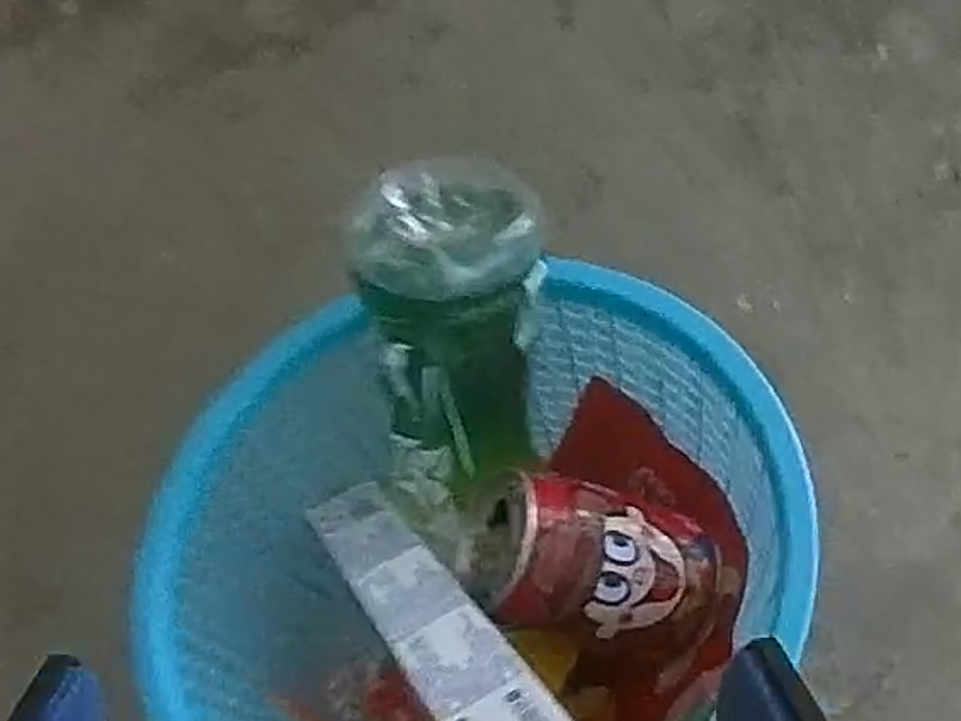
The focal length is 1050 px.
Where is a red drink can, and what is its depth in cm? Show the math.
Position in the image: (580, 560)
Edge pixels: (482, 530), (709, 611)
Size in pixels = sqrt((709 - 482)^2 + (611 - 530)^2) = 241 px
Actual size: about 9.4 cm
Distance = focal length * actual size / size in pixels = 1050 * 9.4 / 241 = 41.0 cm
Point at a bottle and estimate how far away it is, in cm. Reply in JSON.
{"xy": [448, 237], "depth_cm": 34.5}
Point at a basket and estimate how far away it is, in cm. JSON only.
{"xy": [240, 606], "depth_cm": 43.7}
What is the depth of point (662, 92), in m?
0.726
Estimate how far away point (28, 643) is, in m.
0.664
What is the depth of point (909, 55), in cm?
66.8
